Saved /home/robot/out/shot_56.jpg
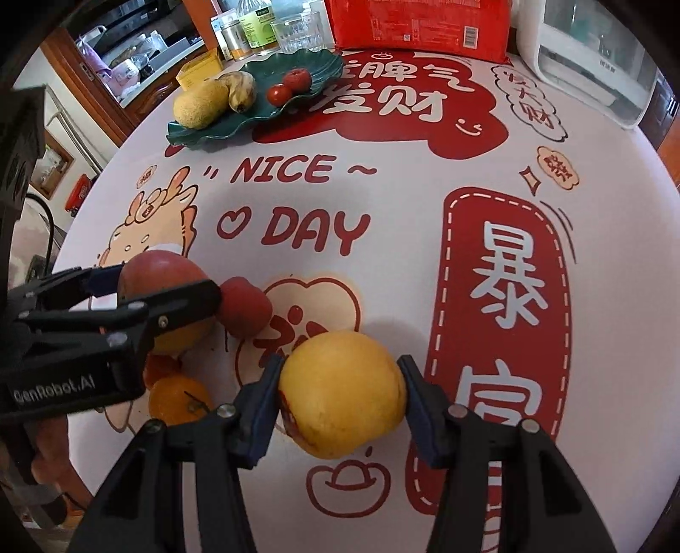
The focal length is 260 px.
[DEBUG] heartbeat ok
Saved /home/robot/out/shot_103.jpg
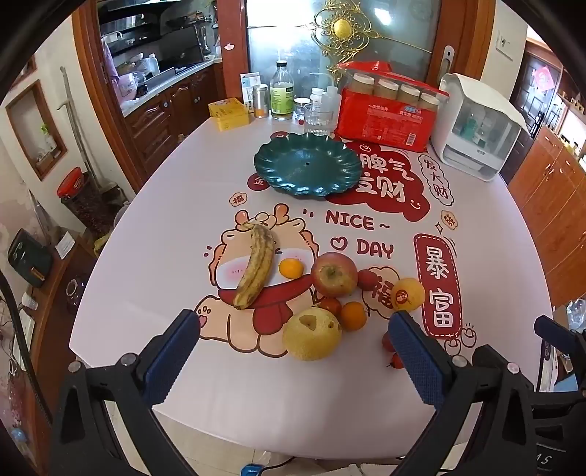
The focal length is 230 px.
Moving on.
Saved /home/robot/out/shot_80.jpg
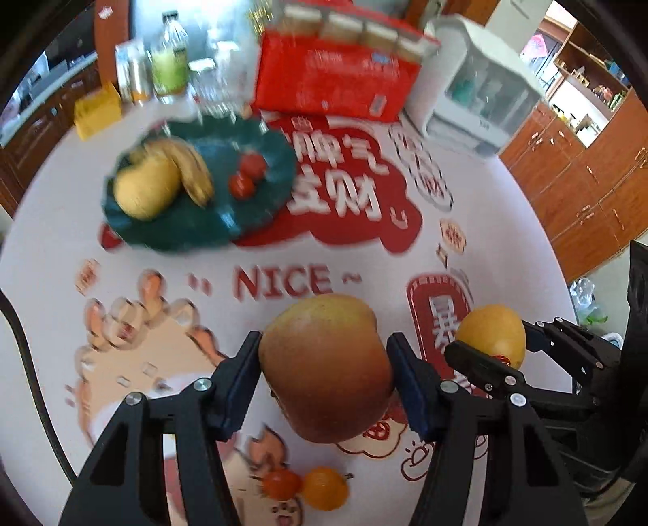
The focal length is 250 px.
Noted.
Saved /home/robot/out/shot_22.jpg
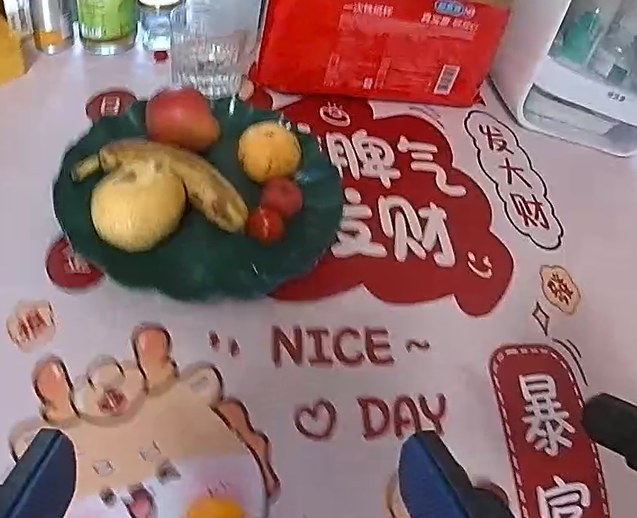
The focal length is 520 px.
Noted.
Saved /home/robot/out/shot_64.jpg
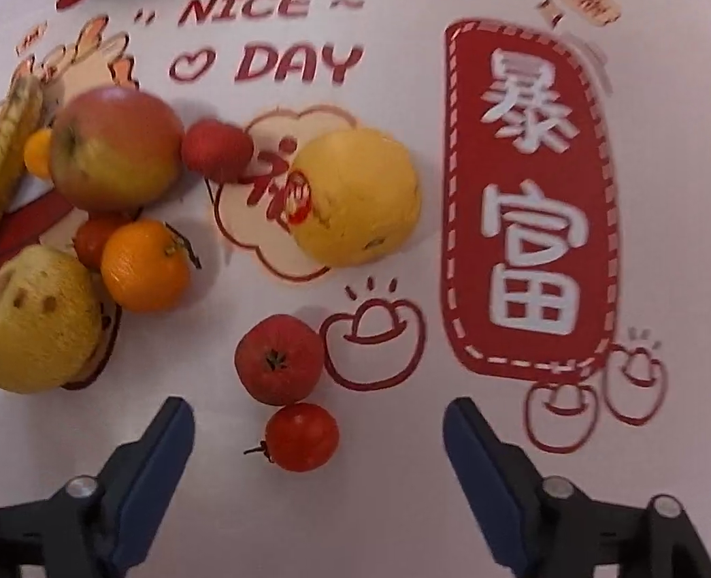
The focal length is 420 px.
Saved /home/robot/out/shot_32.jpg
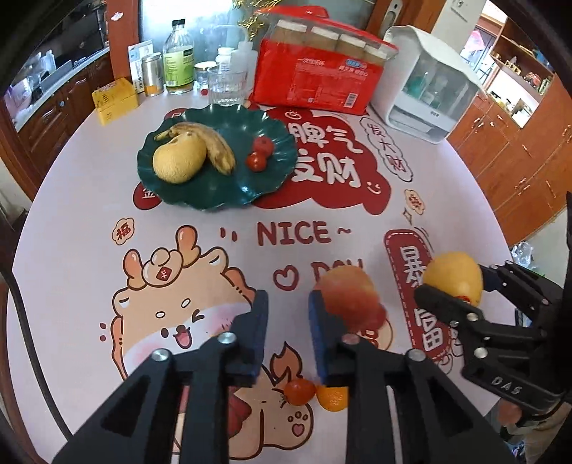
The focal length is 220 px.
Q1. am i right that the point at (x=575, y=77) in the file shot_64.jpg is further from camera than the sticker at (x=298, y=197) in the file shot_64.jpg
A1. Yes

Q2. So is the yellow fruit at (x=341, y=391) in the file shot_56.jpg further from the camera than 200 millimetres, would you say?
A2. No

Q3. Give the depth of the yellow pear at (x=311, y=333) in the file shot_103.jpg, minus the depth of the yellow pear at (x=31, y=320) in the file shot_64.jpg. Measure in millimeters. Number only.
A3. 121

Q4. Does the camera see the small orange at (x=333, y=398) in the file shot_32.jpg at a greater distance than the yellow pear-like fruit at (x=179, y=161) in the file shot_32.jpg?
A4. No

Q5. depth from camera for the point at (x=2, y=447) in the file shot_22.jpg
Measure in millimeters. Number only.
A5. 275

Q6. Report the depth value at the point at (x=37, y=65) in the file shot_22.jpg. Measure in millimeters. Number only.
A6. 531

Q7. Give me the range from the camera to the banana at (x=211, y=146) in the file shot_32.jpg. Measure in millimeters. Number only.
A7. 266

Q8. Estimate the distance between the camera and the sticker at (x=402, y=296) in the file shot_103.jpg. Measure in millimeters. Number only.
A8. 287

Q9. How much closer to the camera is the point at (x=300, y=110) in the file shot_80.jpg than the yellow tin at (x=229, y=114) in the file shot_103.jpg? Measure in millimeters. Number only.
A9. 226

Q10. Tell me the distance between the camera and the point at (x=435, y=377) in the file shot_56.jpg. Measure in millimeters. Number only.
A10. 124

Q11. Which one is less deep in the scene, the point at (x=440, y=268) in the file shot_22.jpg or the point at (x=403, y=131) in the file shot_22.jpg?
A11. point at (x=440, y=268) in the file shot_22.jpg

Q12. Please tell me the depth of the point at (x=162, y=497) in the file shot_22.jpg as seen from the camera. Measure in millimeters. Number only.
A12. 286

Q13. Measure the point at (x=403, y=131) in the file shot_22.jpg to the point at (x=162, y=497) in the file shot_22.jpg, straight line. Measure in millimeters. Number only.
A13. 451

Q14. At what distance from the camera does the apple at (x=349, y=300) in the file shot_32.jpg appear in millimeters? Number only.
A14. 147

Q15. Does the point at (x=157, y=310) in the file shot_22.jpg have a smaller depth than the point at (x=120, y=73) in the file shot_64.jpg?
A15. No

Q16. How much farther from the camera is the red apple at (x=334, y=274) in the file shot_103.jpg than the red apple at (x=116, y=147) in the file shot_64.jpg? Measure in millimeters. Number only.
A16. 150

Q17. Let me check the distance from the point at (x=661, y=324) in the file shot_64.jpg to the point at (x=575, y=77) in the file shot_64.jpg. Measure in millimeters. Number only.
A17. 150

